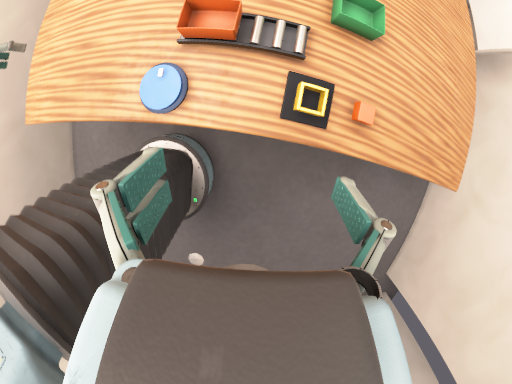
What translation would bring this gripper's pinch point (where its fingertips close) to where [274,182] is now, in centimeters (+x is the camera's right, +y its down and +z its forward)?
(12.5, -5.5, 114.0)

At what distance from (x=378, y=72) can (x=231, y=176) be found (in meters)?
1.02

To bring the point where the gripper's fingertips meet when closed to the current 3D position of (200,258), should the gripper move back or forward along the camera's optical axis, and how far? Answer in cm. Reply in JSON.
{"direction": "back", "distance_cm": 10.7}

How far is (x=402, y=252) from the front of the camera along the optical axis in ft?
5.09

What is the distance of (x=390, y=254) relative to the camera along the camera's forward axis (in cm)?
160.7

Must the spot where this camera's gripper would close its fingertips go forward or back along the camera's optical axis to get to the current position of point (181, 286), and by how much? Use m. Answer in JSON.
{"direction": "back", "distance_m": 0.113}

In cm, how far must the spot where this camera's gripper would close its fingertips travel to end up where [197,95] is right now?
37.2

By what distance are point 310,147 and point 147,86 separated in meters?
1.03

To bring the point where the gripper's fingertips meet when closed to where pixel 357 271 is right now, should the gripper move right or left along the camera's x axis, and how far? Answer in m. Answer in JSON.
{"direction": "right", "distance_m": 0.033}

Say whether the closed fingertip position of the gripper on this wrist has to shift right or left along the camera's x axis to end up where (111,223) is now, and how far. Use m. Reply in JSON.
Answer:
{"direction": "left", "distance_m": 0.050}

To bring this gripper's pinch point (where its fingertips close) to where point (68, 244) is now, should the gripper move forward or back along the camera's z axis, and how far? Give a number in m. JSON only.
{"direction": "forward", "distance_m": 0.081}

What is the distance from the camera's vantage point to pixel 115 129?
42.25 inches

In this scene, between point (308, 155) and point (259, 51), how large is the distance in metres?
0.91

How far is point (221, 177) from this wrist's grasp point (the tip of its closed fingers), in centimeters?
113.6

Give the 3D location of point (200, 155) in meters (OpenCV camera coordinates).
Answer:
(-0.289, -0.190, 0.973)

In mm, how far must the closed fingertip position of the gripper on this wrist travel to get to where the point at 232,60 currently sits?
387

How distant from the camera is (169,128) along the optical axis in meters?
1.11

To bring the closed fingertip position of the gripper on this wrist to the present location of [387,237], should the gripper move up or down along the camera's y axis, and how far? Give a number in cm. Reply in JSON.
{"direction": "down", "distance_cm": 3.1}

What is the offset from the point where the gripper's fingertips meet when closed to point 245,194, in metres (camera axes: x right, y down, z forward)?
(-0.066, 0.025, 1.161)

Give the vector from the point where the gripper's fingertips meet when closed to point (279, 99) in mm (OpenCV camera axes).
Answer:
(58, -208, 283)
